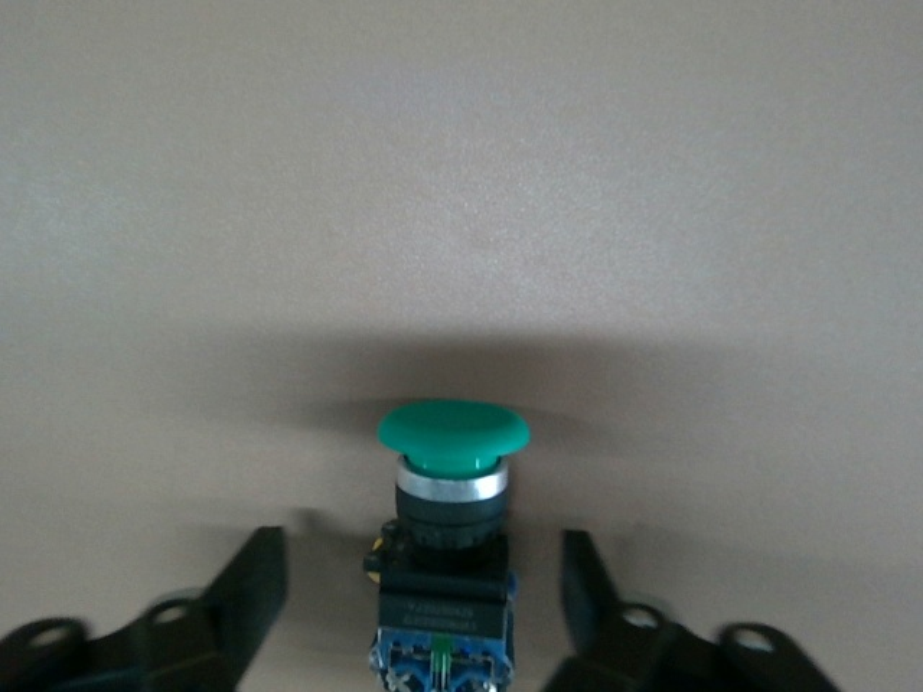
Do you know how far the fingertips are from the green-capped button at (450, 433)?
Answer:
4.7 cm.
